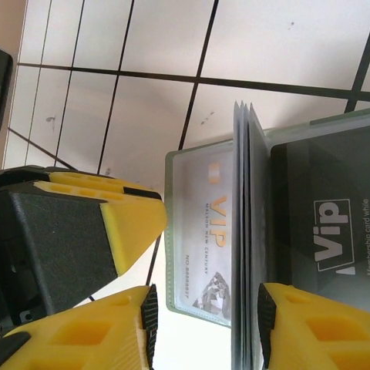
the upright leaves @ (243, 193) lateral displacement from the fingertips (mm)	right 11
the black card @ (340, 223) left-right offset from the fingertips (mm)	right 55
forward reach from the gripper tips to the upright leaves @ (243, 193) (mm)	15
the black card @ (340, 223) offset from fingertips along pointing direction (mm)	36
